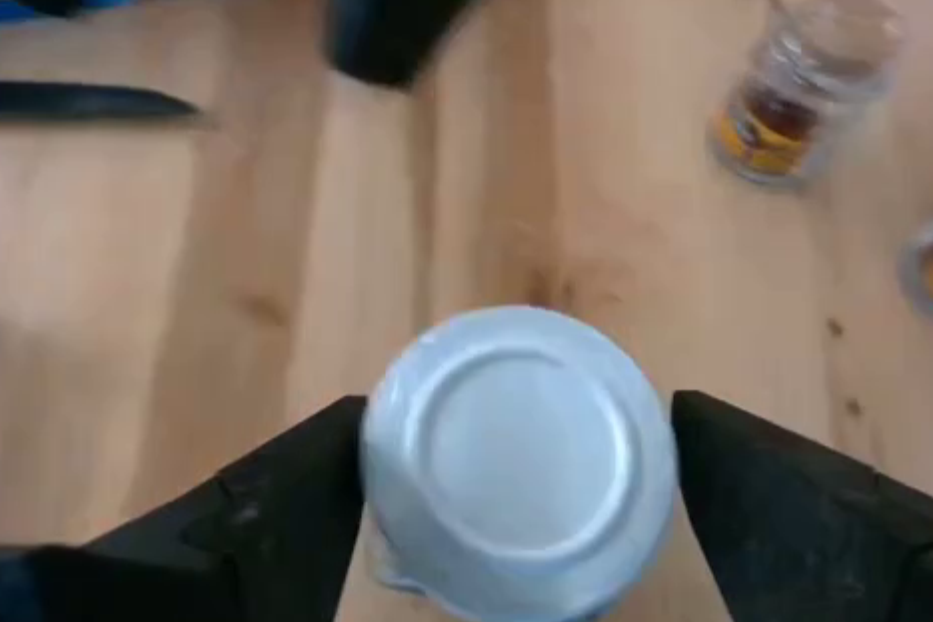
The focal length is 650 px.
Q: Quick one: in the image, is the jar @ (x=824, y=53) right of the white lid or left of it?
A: Right
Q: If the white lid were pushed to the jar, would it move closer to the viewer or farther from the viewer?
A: Farther
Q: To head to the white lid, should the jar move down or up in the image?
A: Down
